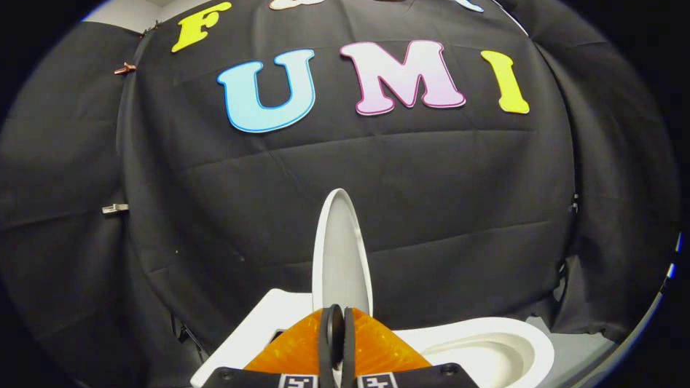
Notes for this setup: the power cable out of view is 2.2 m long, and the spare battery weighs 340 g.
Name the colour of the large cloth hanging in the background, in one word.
Black
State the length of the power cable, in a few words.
2.2 m
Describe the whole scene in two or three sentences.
A wide-angle view looks out past a gripper with orange fingers and black-and-white square markers. Beyond it are white objects, including an upright pale oval piece and a rounded, bowl-like shape on the right. A wrinkled black cloth hangs behind, with large colourful letters near the top and clips along its edges.
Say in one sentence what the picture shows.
A gripper with orange fingers is in front of pale, rounded objects, with a black cloth backdrop carrying colourful letters behind them.
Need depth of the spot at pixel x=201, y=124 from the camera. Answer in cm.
64.5 cm
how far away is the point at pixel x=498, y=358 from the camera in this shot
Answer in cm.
34.5 cm
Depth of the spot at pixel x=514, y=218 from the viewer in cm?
67.3 cm
